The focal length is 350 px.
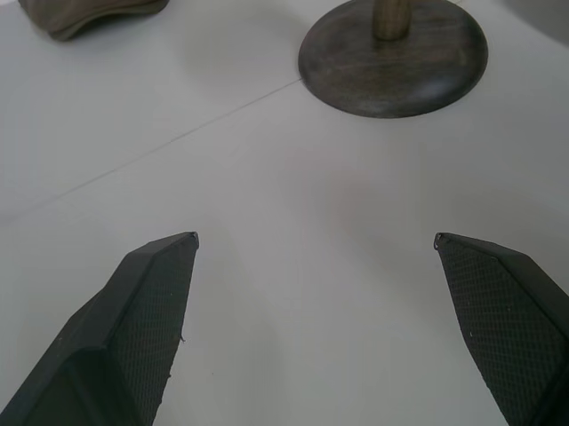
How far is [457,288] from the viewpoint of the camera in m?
0.091

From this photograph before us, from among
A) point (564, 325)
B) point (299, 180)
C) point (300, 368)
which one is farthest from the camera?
point (299, 180)

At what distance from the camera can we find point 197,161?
0.827 ft

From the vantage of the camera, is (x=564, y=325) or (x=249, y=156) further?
(x=249, y=156)

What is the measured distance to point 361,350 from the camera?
0.165 meters

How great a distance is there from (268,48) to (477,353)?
28.9 centimetres

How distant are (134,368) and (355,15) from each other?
11.90 inches

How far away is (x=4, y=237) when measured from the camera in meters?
0.249

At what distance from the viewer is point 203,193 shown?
236mm

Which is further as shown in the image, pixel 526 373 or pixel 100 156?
pixel 100 156

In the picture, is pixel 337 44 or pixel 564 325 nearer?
pixel 564 325

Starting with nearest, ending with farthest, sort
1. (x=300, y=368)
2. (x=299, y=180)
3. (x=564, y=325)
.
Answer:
1. (x=564, y=325)
2. (x=300, y=368)
3. (x=299, y=180)

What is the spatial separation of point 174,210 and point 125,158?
7.0 centimetres

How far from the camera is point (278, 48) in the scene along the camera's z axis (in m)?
0.299

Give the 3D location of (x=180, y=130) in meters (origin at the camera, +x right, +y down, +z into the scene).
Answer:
(-0.080, -0.065, 0.270)

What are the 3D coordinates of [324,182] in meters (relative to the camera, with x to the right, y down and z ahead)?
(0.026, -0.020, 0.224)

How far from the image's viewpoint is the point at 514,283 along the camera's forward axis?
69mm

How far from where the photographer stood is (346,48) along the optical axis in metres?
0.267

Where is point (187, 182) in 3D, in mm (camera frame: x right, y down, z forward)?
(-68, -22, 244)

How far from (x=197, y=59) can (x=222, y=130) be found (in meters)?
0.094

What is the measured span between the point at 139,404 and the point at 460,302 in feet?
0.255

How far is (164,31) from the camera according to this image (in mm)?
340

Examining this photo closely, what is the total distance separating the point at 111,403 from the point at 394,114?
232mm
